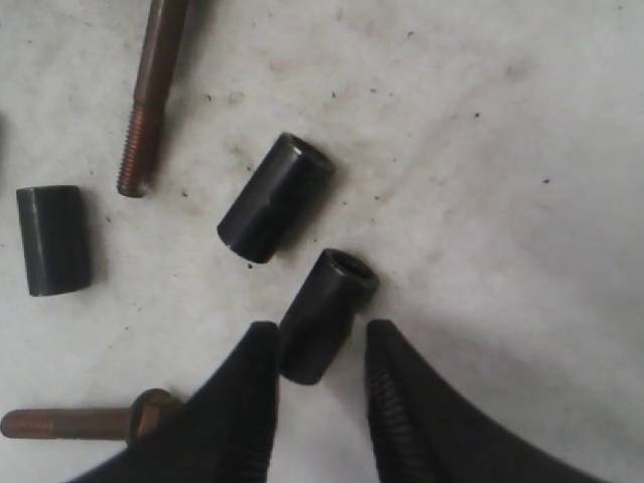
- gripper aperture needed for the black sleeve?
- 0.017 meters.
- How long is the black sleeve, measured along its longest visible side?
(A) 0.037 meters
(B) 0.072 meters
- A
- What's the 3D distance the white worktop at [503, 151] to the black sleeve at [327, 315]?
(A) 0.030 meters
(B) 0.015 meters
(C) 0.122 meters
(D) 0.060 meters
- D
